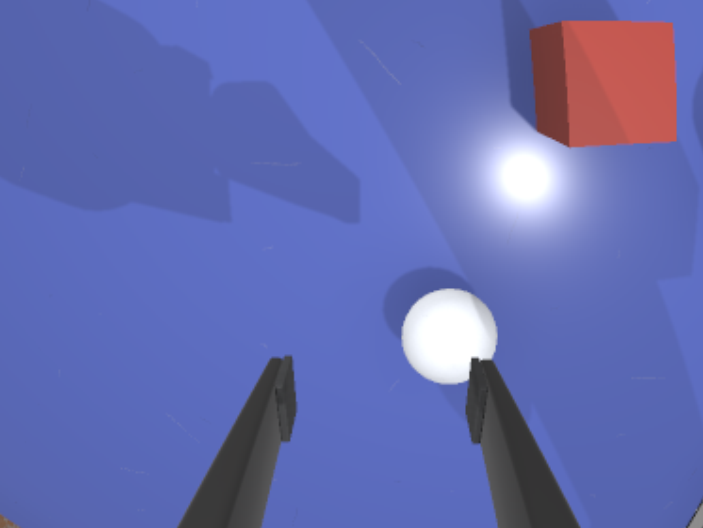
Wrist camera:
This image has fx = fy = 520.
The distance of the spot at (x=129, y=278) from the block @ (x=605, y=82) is about 23.8cm.
The ball @ (x=447, y=334) and the block @ (x=605, y=82) differ in depth, and the closer of them is the block.
Looking through the camera, the spot at (x=411, y=285) is about 24.3cm away.
The spot at (x=534, y=17) sits 19.4cm from the camera.
Looking at the spot at (x=445, y=119) and the spot at (x=342, y=321), what sits nearer the lens is the spot at (x=445, y=119).
Relative to the camera, the spot at (x=217, y=398) sits at a depth of 27.7cm.
